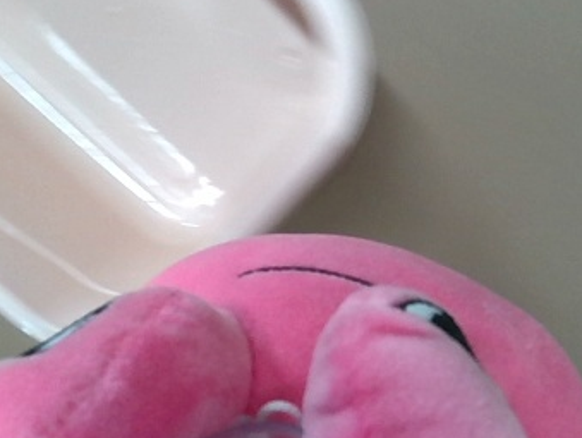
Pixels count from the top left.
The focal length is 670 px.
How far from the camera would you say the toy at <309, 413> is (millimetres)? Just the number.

105

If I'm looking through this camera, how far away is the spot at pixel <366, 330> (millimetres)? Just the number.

110

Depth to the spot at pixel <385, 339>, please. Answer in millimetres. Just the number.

108

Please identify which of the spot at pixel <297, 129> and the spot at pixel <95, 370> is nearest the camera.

spot at pixel <95, 370>

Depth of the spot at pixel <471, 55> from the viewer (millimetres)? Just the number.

410

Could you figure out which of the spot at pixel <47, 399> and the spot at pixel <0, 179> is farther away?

spot at pixel <0, 179>

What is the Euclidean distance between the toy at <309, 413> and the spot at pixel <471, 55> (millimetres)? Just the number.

348

